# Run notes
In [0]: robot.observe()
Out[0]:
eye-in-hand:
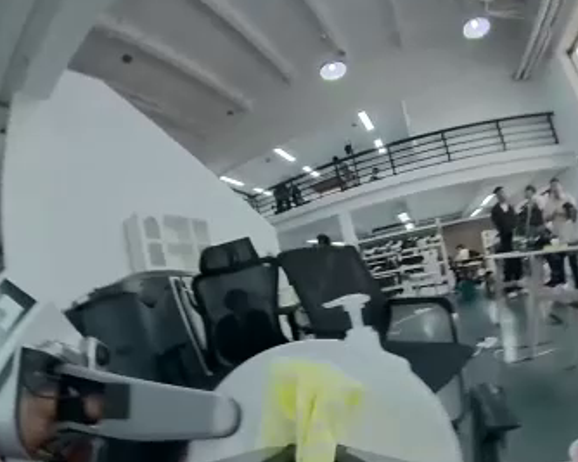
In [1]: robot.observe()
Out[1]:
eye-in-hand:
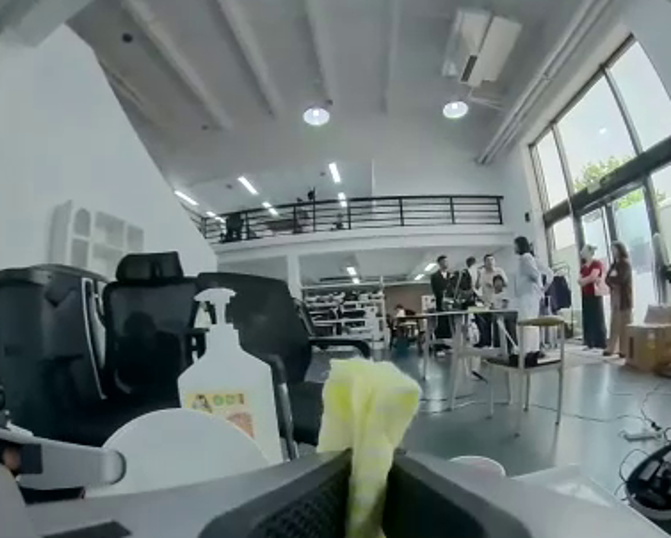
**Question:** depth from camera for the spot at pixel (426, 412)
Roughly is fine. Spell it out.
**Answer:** Six feet

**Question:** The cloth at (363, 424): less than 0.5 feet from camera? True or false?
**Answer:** True

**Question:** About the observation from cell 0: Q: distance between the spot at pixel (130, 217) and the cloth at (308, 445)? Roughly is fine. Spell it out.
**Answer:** Ten feet

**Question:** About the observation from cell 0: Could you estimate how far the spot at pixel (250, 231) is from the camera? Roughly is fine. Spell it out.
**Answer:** Fourteen feet

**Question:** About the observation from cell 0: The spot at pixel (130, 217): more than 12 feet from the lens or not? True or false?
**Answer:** False

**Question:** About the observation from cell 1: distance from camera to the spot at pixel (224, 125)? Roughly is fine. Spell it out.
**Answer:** Nineteen feet

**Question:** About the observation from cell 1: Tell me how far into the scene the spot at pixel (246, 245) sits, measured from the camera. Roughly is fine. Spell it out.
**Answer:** Twenty feet

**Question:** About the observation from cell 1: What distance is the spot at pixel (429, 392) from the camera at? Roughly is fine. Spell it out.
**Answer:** Seven feet

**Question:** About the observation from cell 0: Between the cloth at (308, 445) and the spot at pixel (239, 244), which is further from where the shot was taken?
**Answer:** The spot at pixel (239, 244)

